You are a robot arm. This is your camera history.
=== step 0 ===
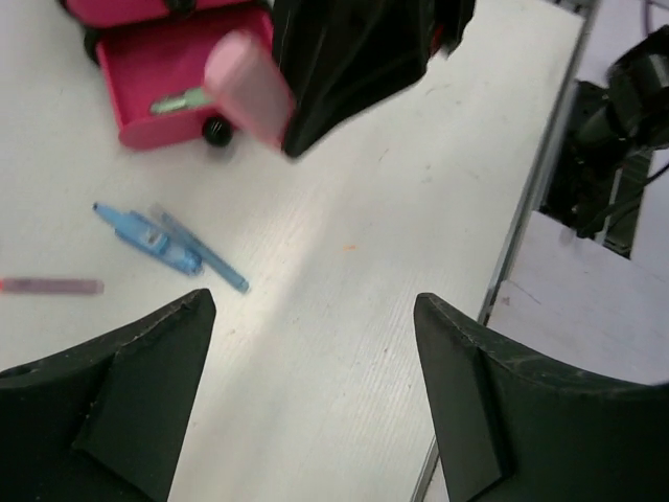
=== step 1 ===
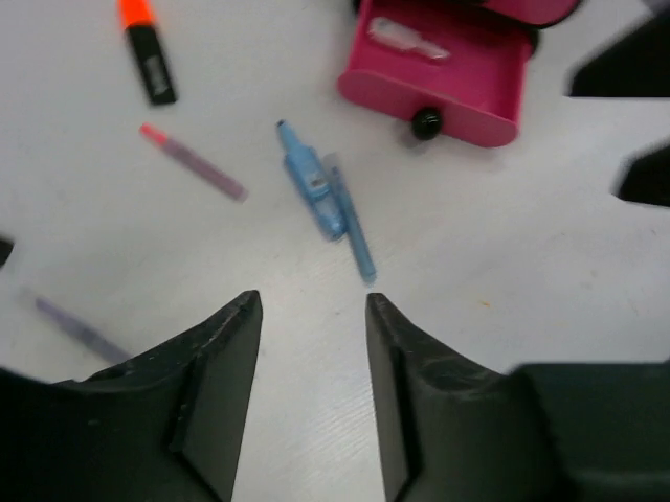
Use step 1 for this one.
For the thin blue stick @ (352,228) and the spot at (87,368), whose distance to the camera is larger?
the thin blue stick @ (352,228)

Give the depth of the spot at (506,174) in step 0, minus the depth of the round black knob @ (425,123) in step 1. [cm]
8.9 centimeters

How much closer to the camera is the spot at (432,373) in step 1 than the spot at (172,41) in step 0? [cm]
36.6 centimeters

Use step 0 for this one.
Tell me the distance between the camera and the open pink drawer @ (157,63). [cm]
43.2 centimeters

